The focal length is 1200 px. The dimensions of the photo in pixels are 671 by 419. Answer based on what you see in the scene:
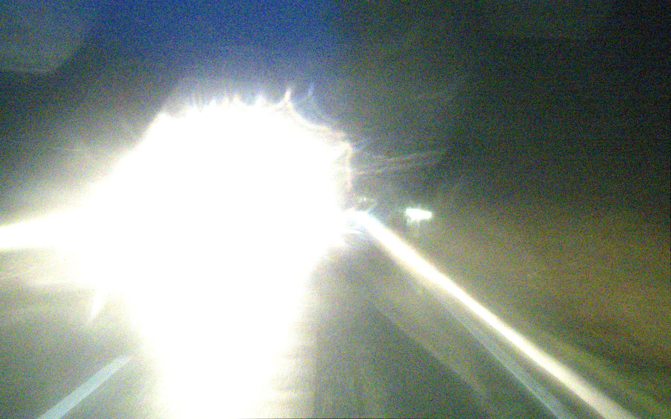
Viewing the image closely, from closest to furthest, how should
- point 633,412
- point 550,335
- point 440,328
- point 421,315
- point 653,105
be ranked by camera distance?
point 633,412
point 550,335
point 440,328
point 421,315
point 653,105

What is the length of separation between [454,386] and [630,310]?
4.78 metres

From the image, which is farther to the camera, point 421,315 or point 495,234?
point 495,234

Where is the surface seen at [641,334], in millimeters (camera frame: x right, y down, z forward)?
(3213, 1337, 12489)

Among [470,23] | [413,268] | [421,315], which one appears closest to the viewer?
[421,315]

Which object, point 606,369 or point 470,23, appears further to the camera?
point 470,23

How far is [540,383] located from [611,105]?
20269mm

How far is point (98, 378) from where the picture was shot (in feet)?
32.9

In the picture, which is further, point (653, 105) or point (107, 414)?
point (653, 105)

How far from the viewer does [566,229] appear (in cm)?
2320

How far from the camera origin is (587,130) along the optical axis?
3067 centimetres

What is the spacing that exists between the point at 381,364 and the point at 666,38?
15776 millimetres

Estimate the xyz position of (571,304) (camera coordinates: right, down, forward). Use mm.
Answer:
(3186, 1319, 15991)

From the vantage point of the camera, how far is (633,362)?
10.9 m

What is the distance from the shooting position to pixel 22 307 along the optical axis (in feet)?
53.0

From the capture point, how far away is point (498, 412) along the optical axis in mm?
8759

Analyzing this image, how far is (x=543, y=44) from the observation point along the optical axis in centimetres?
3254

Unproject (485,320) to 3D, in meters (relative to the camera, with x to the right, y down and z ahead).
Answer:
(1.85, 1.39, 14.53)

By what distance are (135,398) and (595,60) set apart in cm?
2041

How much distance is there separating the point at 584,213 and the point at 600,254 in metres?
5.69

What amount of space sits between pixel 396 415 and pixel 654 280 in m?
7.16

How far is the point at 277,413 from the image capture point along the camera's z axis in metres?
8.49

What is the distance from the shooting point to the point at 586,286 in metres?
16.8
